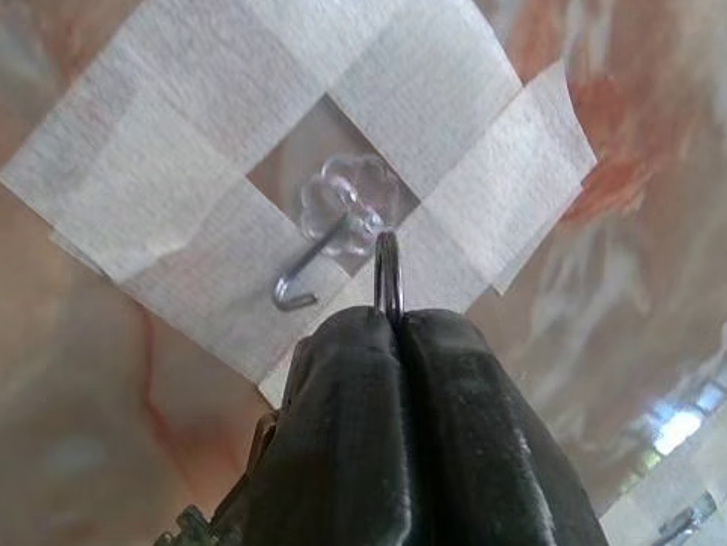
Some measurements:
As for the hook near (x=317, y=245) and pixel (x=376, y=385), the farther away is the hook near (x=317, y=245).
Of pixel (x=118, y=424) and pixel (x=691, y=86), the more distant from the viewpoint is pixel (x=691, y=86).
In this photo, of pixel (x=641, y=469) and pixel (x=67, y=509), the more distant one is pixel (x=641, y=469).
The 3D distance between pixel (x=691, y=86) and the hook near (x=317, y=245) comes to 103 millimeters.
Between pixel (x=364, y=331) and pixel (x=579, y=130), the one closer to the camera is pixel (x=364, y=331).
